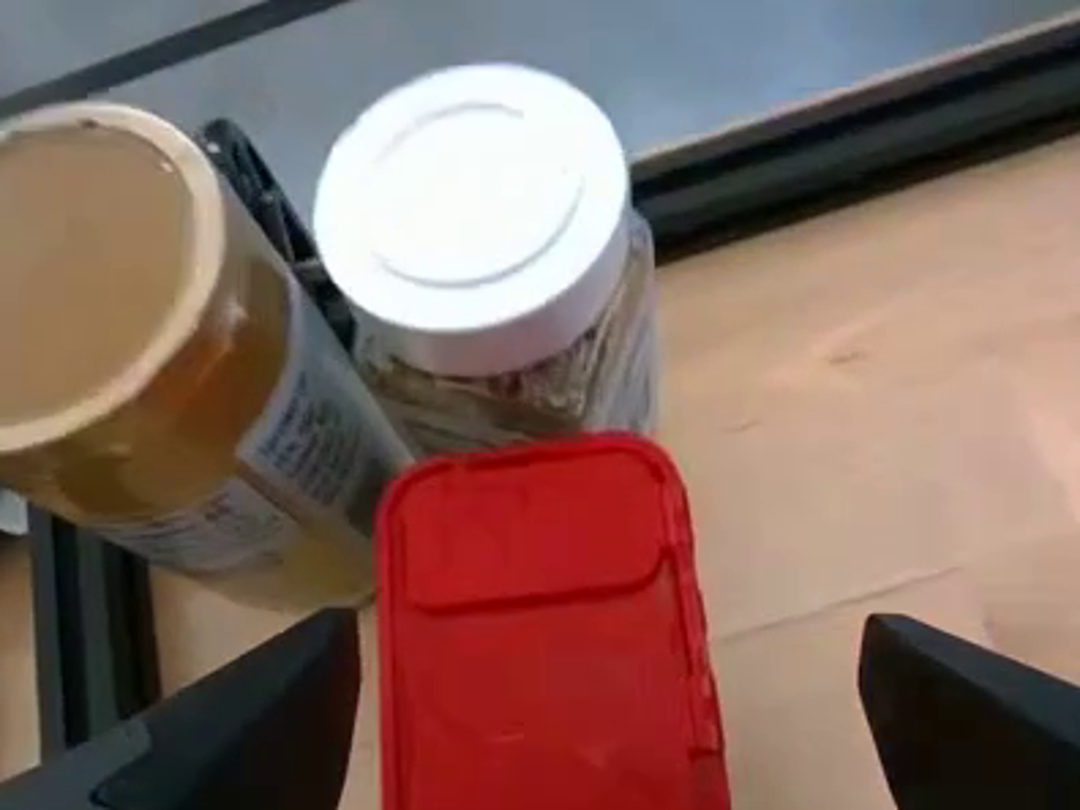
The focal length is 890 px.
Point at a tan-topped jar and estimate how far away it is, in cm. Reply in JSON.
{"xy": [77, 325], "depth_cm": 12.5}
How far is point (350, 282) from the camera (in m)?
0.122
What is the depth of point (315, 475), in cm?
16.1
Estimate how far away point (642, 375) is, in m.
0.162
